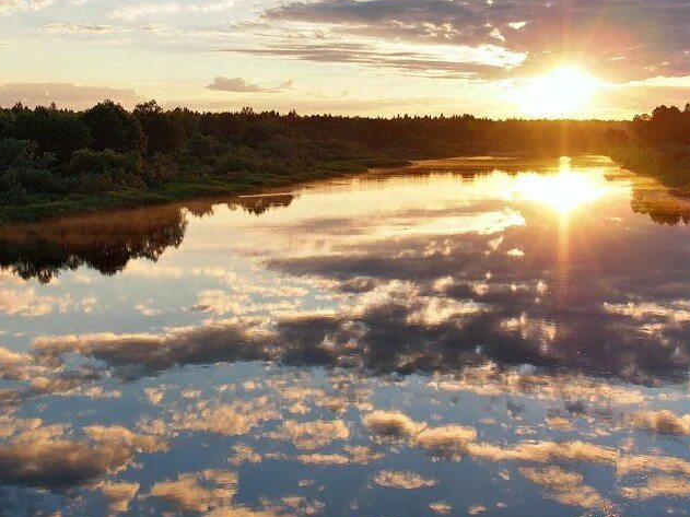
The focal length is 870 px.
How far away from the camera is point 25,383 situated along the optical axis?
822 inches

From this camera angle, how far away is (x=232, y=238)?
46.4 m

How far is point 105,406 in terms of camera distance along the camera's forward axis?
63.1 ft

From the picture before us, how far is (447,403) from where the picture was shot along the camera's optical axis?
1943 centimetres

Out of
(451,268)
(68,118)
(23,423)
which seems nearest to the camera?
(23,423)

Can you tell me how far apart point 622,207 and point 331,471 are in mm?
54504

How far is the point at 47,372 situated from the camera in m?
21.8

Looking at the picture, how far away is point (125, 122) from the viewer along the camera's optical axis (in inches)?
2947

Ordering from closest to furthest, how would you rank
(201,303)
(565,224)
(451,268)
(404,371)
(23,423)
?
(23,423)
(404,371)
(201,303)
(451,268)
(565,224)

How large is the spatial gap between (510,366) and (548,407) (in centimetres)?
297

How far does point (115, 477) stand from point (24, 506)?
1.69m

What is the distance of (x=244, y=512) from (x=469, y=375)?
868cm

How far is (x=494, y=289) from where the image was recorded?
32215 millimetres

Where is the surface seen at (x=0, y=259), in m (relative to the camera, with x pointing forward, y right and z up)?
(39.11, -15.73, -0.05)

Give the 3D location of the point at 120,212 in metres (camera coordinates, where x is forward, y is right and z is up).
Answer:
(58.14, -15.18, 3.11)

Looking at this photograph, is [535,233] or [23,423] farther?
[535,233]

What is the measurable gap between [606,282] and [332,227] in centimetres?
2046

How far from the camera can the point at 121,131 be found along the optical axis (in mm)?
73959

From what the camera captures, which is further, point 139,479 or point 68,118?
point 68,118

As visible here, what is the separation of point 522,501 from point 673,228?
133 ft

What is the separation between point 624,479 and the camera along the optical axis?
15.5m

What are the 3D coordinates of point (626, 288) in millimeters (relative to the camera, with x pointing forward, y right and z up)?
(32763, 10355, -1054)
